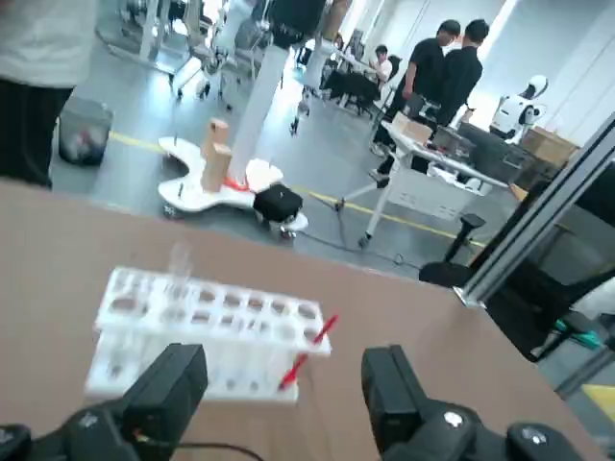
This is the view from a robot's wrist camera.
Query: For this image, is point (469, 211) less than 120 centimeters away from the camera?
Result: no
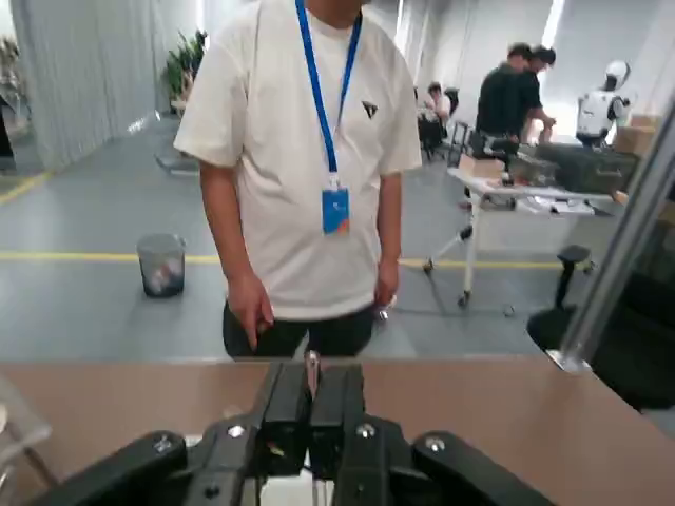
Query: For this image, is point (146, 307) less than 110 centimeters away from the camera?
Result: no
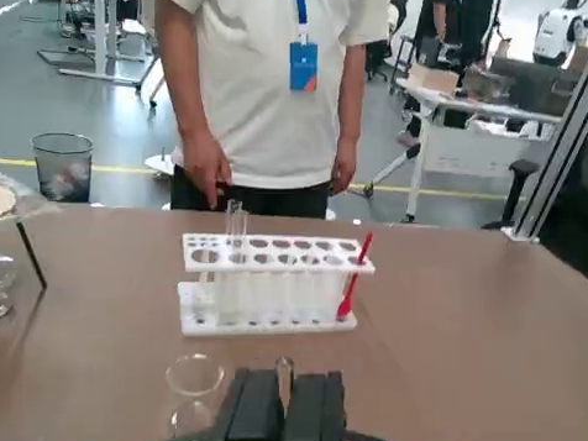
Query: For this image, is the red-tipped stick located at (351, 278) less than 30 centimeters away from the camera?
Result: no
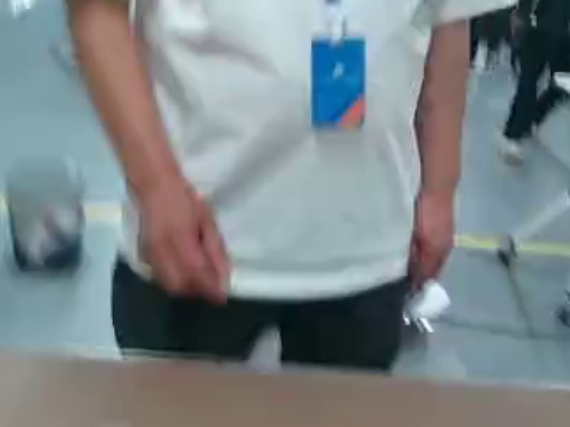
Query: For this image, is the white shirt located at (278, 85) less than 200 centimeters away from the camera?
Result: yes
